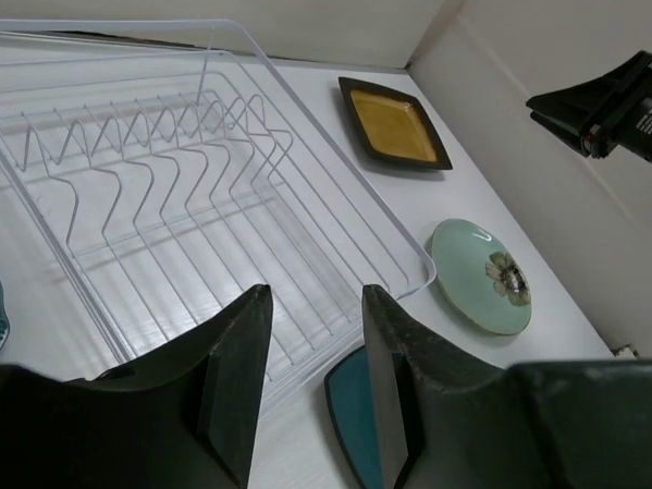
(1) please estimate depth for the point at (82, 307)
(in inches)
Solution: 14.9 inches
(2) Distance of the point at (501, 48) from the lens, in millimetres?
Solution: 827 millimetres
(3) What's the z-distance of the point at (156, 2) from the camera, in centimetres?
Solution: 57.8 centimetres
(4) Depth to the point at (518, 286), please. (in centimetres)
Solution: 67.6 centimetres
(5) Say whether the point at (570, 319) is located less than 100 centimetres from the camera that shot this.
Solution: Yes
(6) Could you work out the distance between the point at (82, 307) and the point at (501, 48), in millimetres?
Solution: 844 millimetres
